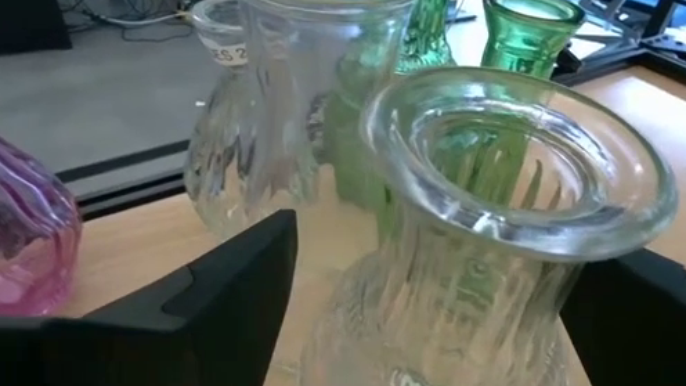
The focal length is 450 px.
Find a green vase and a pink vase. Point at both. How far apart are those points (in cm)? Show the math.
Green vase: at (534, 21), depth ≈ 14.8 cm
Pink vase: at (3, 215), depth ≈ 15.0 cm
Difference across the image ≈ 19.0 cm
Depth difference = 15.0 - 14.8 = 0.2 cm
Distance = √(difference across the image² + depth difference²) = √(19.0² + 0.2²) = 19.0 cm
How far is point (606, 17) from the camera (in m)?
2.376
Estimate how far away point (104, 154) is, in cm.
157.6
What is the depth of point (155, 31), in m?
2.419
